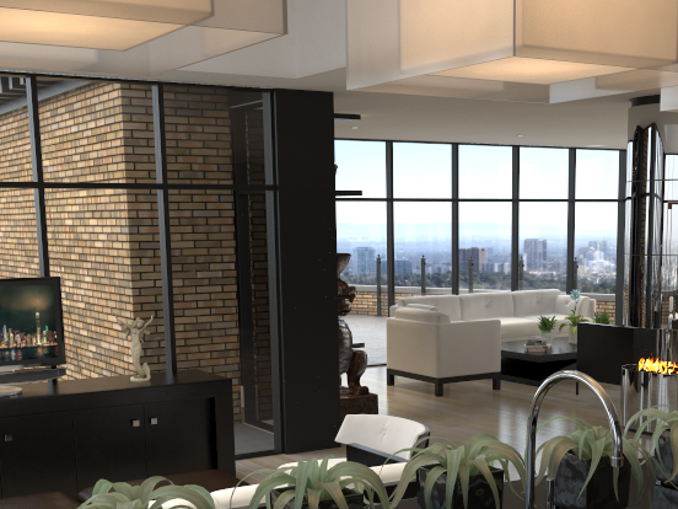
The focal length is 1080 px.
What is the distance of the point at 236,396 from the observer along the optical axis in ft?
27.0

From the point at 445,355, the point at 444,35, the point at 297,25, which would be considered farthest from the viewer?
the point at 445,355

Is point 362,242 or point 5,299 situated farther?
point 362,242

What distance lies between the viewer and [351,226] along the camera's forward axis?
43.7ft

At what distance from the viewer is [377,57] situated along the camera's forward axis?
2191 mm

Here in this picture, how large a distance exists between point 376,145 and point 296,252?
532 centimetres

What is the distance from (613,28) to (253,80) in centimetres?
604

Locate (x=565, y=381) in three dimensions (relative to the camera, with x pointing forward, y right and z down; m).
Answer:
(11.86, 2.51, 1.39)

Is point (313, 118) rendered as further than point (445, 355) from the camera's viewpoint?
No

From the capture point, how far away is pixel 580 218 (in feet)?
49.6

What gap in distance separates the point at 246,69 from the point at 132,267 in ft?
5.19

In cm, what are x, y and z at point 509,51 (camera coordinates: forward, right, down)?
(184, 28, -33)

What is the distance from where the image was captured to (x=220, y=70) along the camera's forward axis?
7443 mm

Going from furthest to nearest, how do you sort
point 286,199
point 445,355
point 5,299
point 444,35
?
point 445,355 → point 286,199 → point 5,299 → point 444,35

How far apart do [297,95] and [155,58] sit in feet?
20.8

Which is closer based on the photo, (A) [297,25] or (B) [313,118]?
(A) [297,25]

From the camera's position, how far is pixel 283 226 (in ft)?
27.2

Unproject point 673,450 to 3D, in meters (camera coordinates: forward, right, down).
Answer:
(2.69, 0.86, 0.50)

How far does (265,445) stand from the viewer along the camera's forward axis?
27.4ft

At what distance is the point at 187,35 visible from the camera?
1929 mm

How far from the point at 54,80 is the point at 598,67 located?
19.5ft

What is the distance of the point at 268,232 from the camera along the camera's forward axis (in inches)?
329

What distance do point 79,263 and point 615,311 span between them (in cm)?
979
